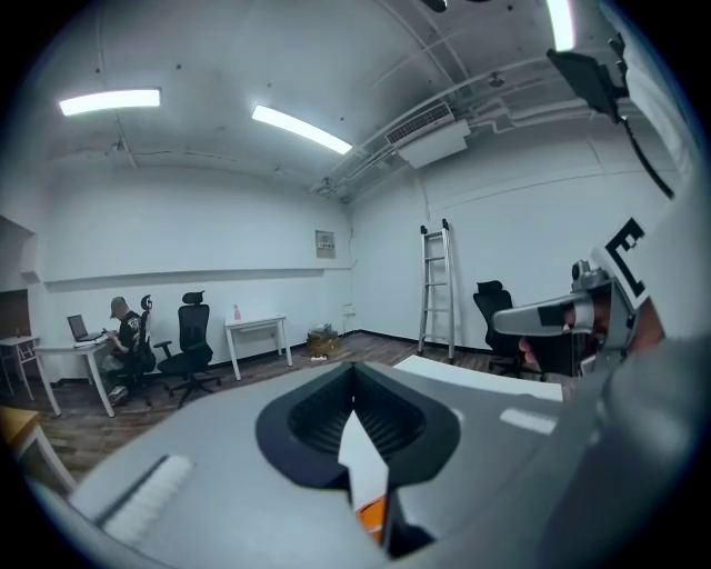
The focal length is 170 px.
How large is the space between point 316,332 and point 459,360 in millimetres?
1987

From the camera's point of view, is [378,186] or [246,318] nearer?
[246,318]

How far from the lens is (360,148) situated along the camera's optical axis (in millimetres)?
1746

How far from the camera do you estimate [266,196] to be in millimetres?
2200

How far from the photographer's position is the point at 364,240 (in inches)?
117.64

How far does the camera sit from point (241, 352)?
6.569 feet

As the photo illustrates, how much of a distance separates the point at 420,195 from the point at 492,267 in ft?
4.560

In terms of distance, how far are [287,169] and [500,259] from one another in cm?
305.4

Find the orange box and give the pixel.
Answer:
(370, 518)

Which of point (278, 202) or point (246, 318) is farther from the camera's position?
point (278, 202)

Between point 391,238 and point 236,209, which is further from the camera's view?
point 391,238

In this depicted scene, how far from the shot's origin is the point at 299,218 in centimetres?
257.4

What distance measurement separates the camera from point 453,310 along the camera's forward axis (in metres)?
1.986

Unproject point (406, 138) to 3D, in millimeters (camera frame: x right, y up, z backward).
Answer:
(625, 1656, -1500)

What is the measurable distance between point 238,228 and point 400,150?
7.567 feet

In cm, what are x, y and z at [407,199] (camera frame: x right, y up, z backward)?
(85.3, 128.6, -232.4)

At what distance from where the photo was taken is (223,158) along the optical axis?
147.9cm

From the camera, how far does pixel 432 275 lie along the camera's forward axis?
2.142 m
